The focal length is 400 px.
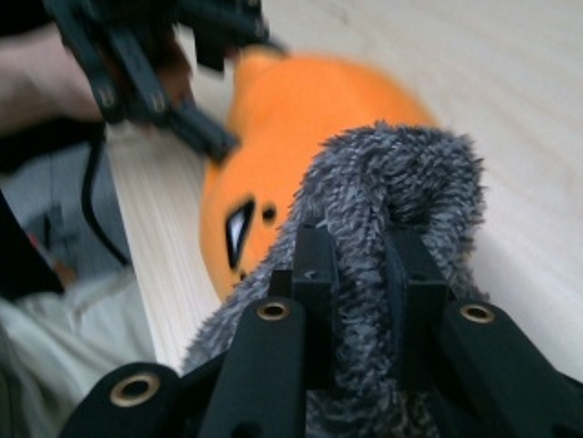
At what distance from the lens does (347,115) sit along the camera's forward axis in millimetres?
154

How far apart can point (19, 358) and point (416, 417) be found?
0.356 m

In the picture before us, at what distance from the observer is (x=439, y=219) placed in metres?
0.110

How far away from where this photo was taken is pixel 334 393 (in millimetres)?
79

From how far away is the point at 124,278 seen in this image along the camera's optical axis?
0.397m

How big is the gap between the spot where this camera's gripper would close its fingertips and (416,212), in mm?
24

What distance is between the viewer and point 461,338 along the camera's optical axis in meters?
0.062

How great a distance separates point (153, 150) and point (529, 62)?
0.304m

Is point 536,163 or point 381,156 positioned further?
point 536,163

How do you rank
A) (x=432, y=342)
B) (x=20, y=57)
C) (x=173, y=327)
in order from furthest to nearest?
1. (x=20, y=57)
2. (x=173, y=327)
3. (x=432, y=342)

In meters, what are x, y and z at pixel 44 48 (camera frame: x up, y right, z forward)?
(0.108, -0.156, 0.259)

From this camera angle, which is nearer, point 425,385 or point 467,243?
point 425,385

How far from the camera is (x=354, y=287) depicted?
8.8 centimetres

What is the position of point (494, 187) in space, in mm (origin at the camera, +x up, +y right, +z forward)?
(19, 119, 226)

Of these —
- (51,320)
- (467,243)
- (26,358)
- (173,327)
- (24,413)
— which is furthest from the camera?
(51,320)

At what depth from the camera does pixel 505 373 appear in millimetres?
54

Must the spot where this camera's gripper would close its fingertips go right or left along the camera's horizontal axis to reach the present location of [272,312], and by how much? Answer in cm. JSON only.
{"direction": "left", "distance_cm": 1.8}

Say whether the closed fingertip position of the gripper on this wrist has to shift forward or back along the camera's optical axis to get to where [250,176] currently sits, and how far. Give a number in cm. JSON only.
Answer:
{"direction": "forward", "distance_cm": 5.3}

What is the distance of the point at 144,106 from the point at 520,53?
0.276 meters

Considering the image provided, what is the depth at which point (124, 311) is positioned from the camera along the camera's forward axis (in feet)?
1.206

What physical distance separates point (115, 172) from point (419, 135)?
28.1cm

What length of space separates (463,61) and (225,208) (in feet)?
0.808

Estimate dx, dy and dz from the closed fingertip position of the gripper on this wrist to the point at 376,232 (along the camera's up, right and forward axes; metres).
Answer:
(0.003, 0.006, -0.016)

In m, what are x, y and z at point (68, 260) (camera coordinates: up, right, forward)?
(-0.128, -0.695, 1.272)

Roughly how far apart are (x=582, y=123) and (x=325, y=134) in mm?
191

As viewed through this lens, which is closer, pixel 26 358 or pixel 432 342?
pixel 432 342

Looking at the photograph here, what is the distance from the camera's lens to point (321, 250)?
85 mm
